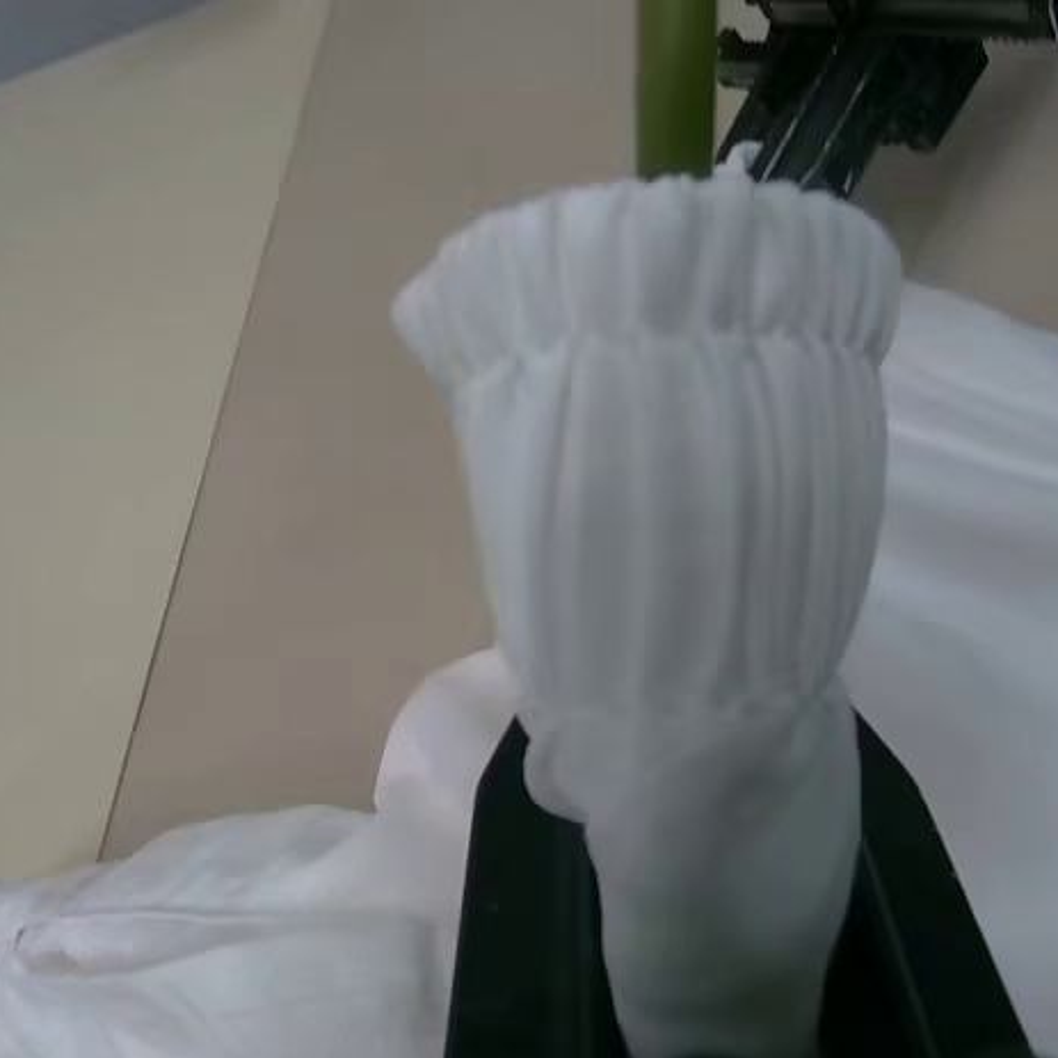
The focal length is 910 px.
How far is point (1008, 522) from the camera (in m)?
0.222
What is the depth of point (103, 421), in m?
0.380
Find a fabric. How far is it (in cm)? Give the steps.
Position in the image: (650, 355)
Opposite edges: (601, 904), (656, 182)
Size in pixels = √((656 − 601)² + (904 − 182)²) = 724 px
Actual size ≈ 4.9 cm
Distance from the camera = focal length × actual size / size in pixels = 910 × 4.9 / 724 = 6.2 cm
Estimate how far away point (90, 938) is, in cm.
19.2
